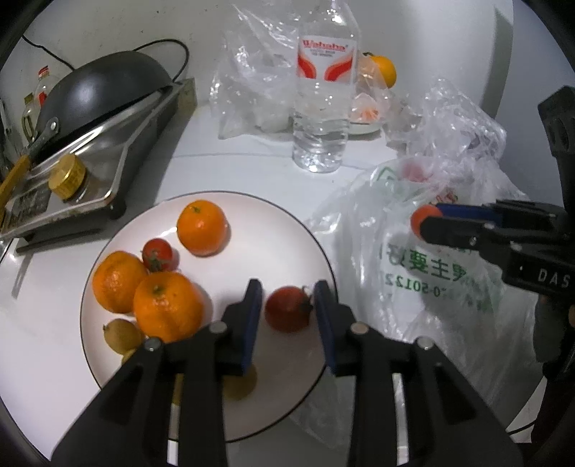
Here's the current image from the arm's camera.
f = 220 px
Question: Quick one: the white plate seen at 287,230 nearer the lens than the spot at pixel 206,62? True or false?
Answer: true

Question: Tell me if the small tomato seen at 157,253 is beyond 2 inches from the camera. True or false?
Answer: true

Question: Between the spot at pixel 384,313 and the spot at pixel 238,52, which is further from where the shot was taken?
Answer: spot at pixel 238,52

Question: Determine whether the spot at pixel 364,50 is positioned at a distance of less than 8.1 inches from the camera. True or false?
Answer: false

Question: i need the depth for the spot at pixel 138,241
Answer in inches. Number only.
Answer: 5.9

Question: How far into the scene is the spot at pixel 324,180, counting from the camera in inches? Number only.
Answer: 9.6

